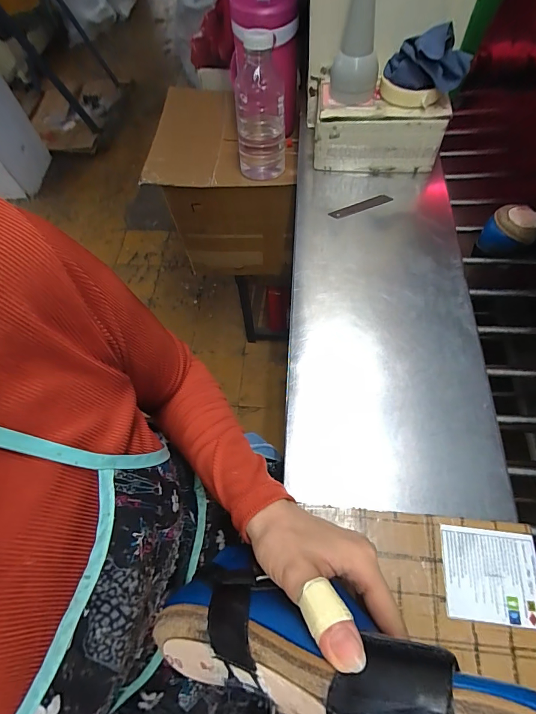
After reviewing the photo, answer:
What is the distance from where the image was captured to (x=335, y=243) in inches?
21.71

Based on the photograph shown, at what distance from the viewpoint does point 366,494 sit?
38.2 centimetres

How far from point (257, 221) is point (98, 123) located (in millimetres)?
1866

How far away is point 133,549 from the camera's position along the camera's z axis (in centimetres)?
20.6

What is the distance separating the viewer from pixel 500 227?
52.3 cm

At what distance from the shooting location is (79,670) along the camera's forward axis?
0.618 ft

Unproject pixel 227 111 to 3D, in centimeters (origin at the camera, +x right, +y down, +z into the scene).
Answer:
(-9.2, -55.9, 83.4)

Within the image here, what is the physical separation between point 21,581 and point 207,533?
219 millimetres

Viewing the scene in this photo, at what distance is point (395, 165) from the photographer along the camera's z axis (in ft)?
1.968

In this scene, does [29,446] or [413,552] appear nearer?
[29,446]

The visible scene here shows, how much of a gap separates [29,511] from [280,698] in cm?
16.7

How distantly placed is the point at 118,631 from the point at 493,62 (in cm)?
104.5

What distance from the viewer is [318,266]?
20.71 inches

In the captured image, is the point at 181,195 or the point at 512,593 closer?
the point at 512,593

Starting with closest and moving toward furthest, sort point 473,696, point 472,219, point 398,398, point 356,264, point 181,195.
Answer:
point 473,696 < point 398,398 < point 356,264 < point 472,219 < point 181,195

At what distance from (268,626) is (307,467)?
0.651 feet

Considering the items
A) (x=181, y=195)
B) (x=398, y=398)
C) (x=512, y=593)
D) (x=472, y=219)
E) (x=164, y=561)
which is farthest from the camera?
(x=181, y=195)

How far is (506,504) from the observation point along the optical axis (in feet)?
1.218

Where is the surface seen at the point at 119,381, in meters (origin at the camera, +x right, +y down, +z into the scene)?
(-0.089, 0.015, 0.221)

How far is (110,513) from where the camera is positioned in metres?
0.201

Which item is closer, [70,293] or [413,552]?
[70,293]

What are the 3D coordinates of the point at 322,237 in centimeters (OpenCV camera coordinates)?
(8.3, -18.2, 55.9)

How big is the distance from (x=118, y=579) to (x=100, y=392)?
10.2cm
